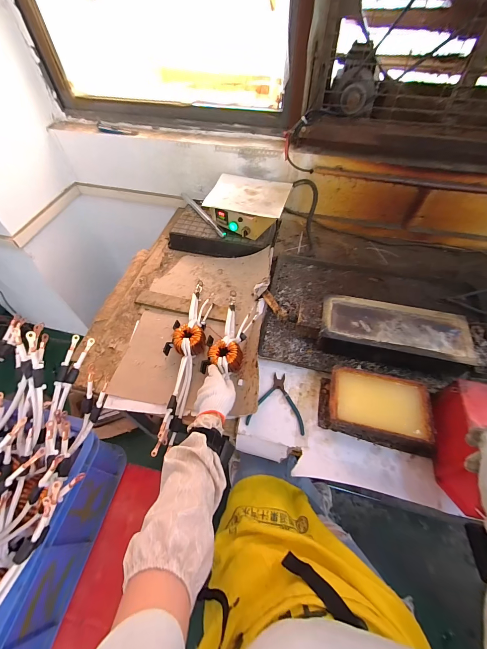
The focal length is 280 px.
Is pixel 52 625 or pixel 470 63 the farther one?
pixel 470 63

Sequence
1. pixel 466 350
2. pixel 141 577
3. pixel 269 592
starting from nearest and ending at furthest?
1. pixel 141 577
2. pixel 269 592
3. pixel 466 350

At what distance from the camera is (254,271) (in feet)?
2.935

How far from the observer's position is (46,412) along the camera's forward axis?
0.514 m

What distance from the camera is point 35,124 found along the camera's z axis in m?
1.029

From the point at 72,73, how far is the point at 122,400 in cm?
116.1

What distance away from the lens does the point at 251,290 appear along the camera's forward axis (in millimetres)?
861

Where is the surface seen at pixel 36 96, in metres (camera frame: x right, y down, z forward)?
(-0.752, -0.828, 1.002)

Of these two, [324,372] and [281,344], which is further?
[281,344]

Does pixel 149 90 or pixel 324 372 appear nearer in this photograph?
pixel 324 372

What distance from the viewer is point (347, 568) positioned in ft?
1.498

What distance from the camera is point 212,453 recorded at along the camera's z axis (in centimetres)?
46.7

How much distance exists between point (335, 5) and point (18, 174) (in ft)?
3.692

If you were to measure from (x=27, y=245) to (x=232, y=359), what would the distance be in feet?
3.245

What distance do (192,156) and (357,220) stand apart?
64.8 cm

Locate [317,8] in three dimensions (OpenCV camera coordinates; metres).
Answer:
(0.175, -0.743, 0.651)

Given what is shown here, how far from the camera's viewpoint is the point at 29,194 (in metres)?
1.068

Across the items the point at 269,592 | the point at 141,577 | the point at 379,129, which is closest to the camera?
the point at 141,577

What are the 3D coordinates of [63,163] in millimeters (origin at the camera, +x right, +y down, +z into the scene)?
(-751, -670, 1153)

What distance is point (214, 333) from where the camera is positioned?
2.591 ft

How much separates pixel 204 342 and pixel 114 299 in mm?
338

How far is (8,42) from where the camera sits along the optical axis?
87.7 cm

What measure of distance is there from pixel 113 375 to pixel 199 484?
44.4cm
